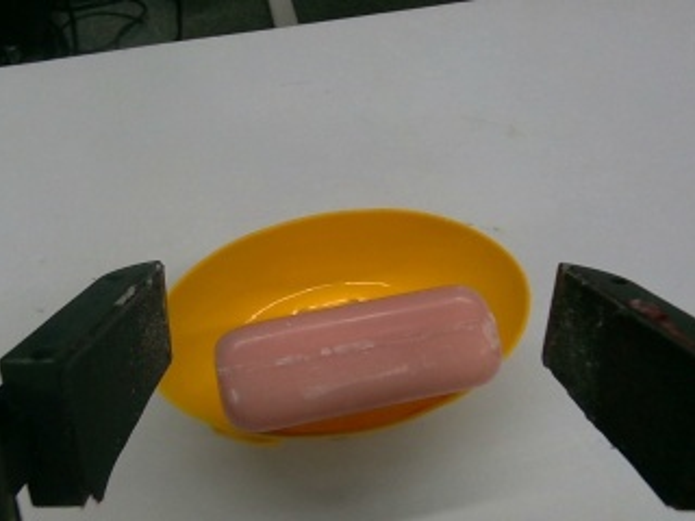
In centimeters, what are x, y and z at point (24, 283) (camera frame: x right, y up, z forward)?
(-15.2, -1.1, 21.0)

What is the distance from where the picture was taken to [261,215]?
23.7 cm

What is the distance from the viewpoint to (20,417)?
0.196 ft

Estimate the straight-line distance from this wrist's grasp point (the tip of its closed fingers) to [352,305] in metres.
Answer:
0.02

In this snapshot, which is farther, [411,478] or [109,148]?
[109,148]

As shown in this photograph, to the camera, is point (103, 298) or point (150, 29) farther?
point (150, 29)

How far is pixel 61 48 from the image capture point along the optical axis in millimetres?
1389

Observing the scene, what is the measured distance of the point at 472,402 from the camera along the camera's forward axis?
0.647 feet

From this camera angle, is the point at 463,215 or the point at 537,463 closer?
the point at 537,463

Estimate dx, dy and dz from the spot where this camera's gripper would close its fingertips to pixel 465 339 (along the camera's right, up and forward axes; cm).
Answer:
(3.0, -1.4, 1.4)

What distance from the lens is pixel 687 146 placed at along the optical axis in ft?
0.91

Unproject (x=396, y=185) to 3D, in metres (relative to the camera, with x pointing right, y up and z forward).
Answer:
(0.025, 0.039, 0.251)

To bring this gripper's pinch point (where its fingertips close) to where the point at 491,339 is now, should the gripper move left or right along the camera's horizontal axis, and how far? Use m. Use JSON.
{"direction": "right", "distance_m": 0.037}

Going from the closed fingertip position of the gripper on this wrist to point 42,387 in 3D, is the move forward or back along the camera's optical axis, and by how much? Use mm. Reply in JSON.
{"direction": "back", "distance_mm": 55}

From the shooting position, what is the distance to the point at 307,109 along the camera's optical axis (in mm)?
275

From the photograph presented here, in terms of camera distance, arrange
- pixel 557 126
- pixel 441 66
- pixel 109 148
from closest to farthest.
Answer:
pixel 109 148 < pixel 557 126 < pixel 441 66

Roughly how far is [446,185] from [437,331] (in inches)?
5.55

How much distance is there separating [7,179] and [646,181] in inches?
13.49

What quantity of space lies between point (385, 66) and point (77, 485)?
0.29m

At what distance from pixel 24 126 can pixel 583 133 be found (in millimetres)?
321

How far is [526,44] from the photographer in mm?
317

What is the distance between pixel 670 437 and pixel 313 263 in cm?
12.6

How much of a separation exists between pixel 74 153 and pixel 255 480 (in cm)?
19.8

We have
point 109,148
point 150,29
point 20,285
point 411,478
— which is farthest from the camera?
point 150,29

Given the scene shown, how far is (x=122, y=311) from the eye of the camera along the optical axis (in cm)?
7.4

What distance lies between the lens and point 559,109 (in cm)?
28.7

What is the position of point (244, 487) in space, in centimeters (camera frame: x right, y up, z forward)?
(-3.9, -8.6, 17.5)
